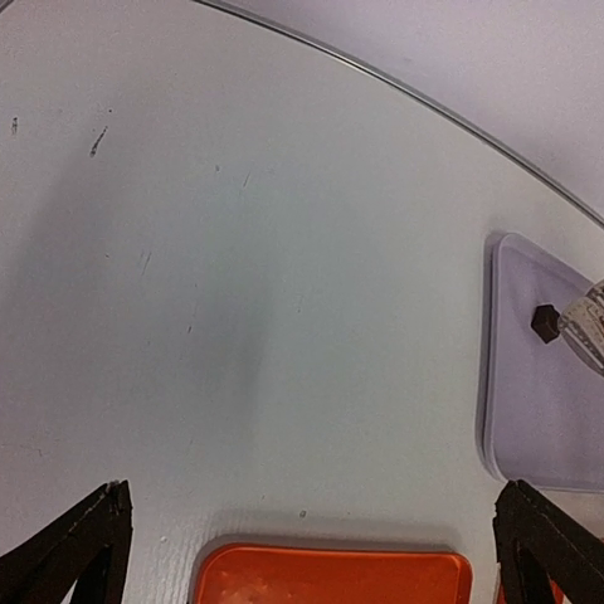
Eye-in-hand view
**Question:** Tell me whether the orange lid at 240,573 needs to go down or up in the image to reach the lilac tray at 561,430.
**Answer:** up

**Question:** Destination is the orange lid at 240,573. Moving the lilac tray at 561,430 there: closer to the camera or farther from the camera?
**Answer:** closer

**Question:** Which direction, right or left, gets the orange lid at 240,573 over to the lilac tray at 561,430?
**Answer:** right

